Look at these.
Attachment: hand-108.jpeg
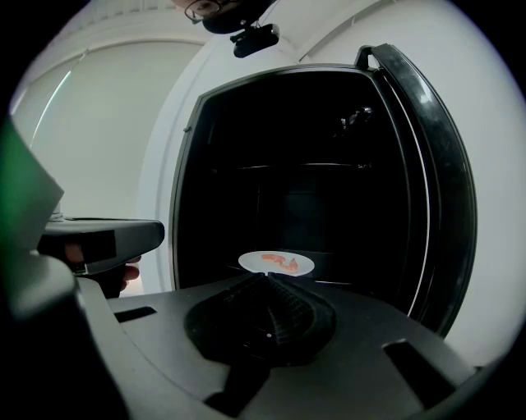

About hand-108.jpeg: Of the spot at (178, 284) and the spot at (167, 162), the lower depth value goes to the spot at (178, 284).
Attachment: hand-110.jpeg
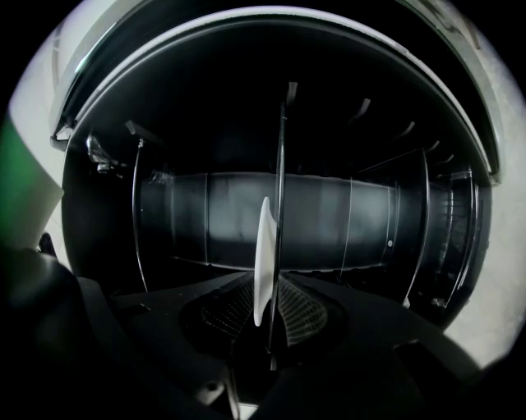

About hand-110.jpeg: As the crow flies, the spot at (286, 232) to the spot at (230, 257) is 19.2 centimeters.
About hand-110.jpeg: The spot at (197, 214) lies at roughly 36.6 centimeters from the camera.
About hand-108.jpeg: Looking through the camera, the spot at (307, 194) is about 44.8 centimeters away.
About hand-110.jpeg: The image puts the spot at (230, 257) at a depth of 37.1 centimeters.
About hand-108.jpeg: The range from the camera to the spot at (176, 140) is 52.5 centimeters.
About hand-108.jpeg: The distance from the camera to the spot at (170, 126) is 50.1 centimeters.
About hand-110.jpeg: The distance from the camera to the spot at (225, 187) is 35.3 centimeters.
